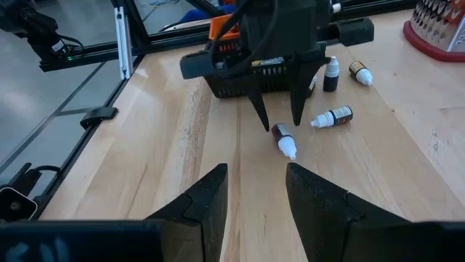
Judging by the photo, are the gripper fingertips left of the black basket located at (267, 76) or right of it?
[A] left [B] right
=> A
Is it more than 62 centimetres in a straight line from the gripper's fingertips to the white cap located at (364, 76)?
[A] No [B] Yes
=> A
